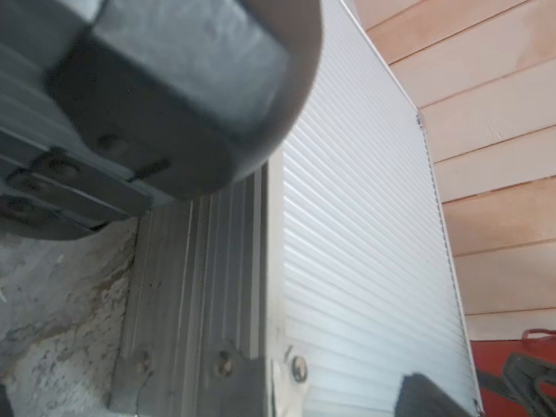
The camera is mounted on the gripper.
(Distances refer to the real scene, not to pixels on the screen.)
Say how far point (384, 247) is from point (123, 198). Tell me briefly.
Straight line: 5.4 in.
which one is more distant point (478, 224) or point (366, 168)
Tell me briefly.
My answer is point (478, 224).
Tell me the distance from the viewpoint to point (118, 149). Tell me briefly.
It's roughly 2.5 in from the lens.
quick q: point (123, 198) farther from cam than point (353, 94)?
No.
